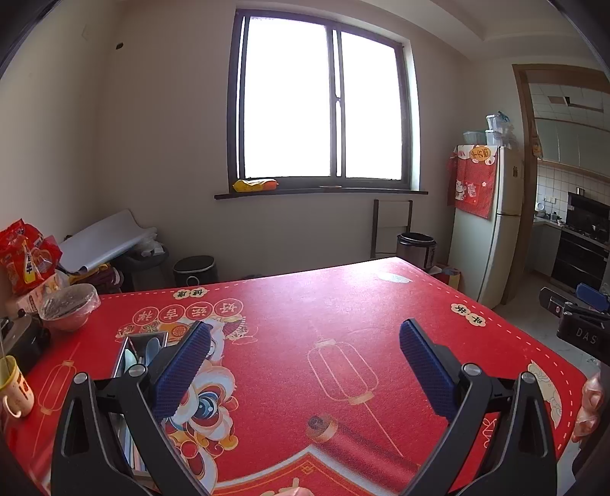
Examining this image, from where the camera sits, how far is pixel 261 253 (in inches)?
55.29

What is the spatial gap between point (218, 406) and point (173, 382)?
27.2 centimetres

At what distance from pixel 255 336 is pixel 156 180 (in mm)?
1134

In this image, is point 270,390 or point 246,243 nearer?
point 270,390

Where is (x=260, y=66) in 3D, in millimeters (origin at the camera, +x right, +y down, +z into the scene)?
(-274, -1208, 1141)

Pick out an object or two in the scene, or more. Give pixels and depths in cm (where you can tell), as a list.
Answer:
- red tablecloth (343,305): 53.8 cm
- metal utensil tray (130,355): 30.1 cm
- window (324,103)
- fridge (484,221): 137.2 cm
- covered bowl (71,305)
- yellow mug (13,385)

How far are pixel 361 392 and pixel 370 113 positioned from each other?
1.782m

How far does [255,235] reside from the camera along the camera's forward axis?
1360mm

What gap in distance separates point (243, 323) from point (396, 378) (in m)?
0.319

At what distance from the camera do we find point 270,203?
4.377 feet

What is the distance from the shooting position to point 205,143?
1.123 metres

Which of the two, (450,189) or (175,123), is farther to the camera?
(450,189)

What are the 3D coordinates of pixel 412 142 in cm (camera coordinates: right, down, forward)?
(89.6, -90.9, 161.9)

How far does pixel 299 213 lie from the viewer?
1.406m

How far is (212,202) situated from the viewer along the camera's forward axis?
123.1 centimetres

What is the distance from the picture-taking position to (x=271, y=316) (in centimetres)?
49.9

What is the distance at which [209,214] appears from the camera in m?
1.242

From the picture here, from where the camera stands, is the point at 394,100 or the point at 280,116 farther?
the point at 394,100
